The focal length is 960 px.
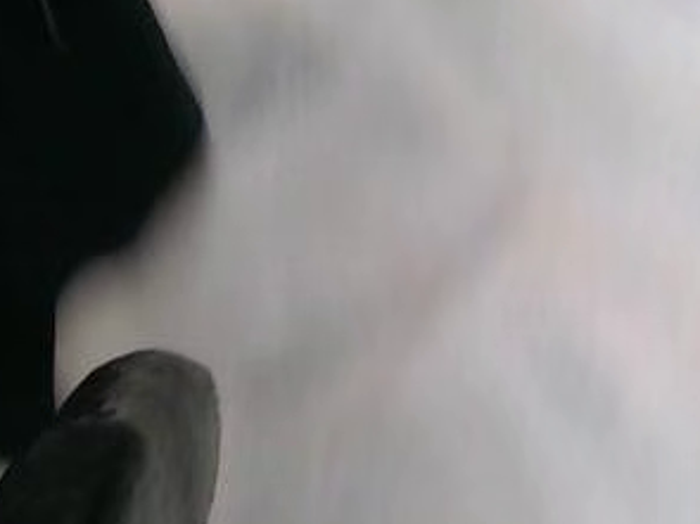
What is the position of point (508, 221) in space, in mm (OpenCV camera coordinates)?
(114, -29, 696)

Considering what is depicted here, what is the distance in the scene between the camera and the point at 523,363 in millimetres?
664

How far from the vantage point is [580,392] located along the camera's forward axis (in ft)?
2.147

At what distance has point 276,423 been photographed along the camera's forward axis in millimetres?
661

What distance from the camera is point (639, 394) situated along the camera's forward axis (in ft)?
2.128

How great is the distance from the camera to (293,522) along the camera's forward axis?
63.3 cm

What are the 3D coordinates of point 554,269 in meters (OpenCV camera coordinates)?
(0.144, 0.005, 0.681)

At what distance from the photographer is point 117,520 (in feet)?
0.213

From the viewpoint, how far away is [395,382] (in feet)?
2.188

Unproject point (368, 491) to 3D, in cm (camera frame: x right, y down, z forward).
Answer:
(1.2, 15.5, 64.0)

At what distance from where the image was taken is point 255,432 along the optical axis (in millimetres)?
659

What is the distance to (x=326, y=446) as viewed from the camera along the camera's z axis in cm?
65.3
